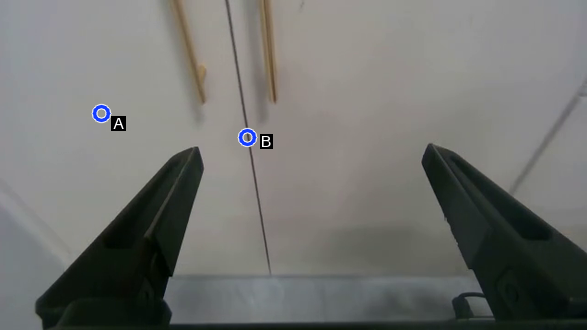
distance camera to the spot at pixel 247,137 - 38.8 centimeters
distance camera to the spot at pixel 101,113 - 35.4 centimeters
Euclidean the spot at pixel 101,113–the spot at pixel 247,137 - 17.5 centimeters
